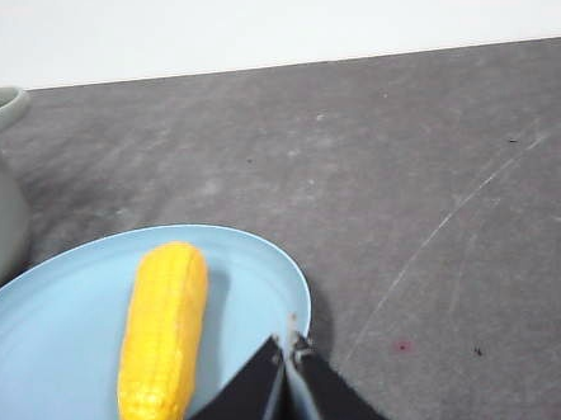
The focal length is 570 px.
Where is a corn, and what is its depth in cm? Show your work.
Pixel: (165, 315)
Endpoints: (124, 337), (197, 346)
Span in the image = √((197 - 124)² + (346 - 337)²) = 74 px
Physical span ≈ 3.6 cm
Distance = focal length × physical span / span in the image = 570 × 3.6 / 74 = 27.7 cm
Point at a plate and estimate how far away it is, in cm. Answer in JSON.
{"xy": [20, 380], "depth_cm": 30.9}
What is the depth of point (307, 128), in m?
0.57
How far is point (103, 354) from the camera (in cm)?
31.9
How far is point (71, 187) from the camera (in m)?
0.53
